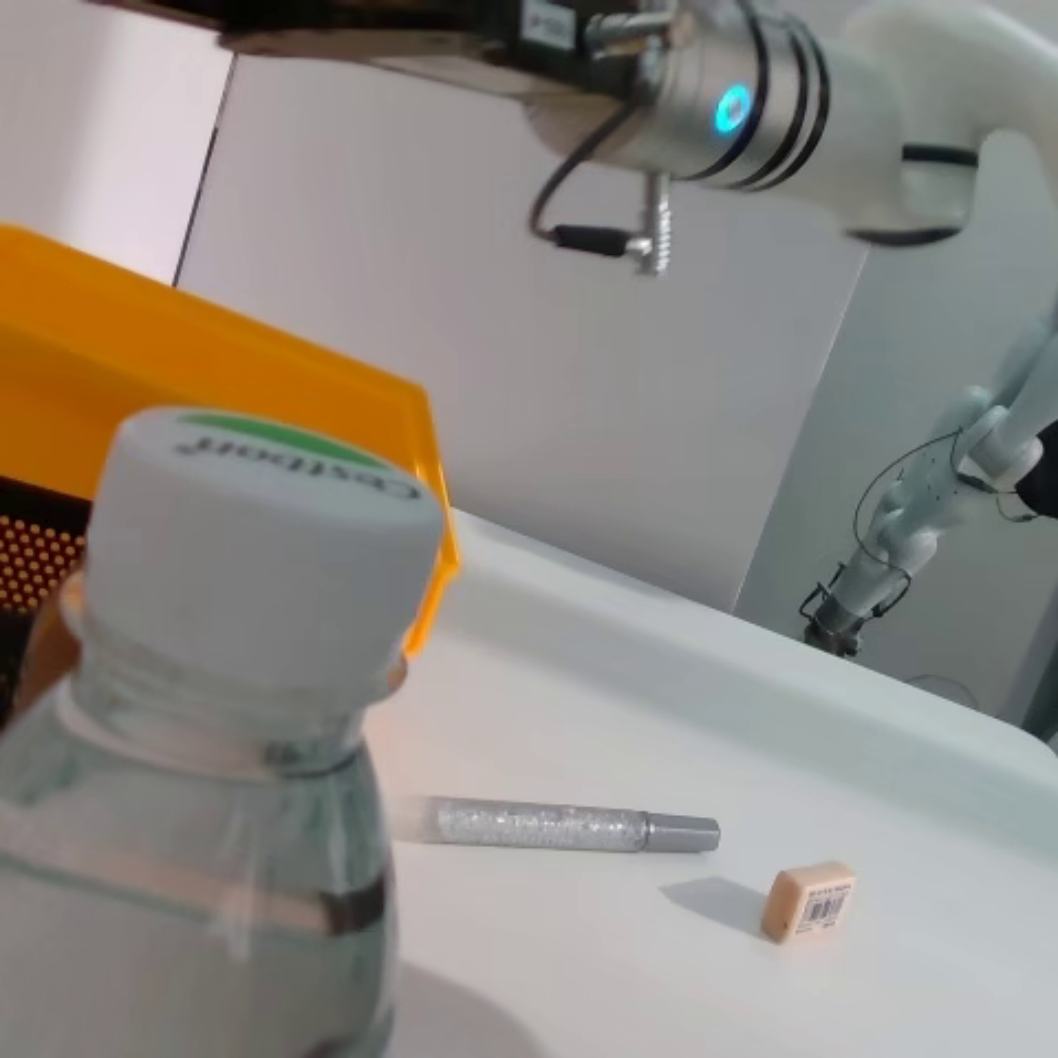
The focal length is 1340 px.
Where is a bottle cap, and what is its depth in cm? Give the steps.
Position in the image: (261, 552)
Edges: (93, 507), (420, 597)
Size in the image = sqrt((420 - 93)^2 + (597 - 507)^2) = 339 px
Real size: about 3.0 cm
Depth = focal length * real size / size in the image = 1340 * 3.0 / 339 = 11.9 cm
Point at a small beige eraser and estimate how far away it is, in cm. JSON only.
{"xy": [810, 898], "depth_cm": 44.5}
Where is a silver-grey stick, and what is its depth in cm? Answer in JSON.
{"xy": [433, 821], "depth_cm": 42.8}
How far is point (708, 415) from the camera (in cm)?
84.1
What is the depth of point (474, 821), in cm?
43.4
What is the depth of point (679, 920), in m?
0.437
